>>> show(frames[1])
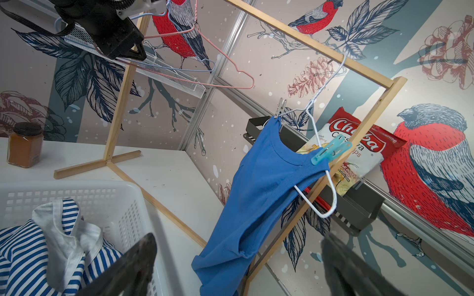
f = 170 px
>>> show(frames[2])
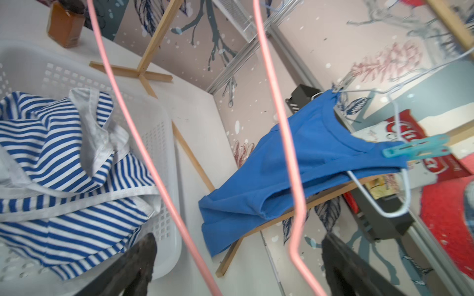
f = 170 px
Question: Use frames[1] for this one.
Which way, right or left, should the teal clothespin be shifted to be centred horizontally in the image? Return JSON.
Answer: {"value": "left"}

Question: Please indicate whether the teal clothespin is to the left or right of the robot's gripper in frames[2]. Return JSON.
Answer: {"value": "right"}

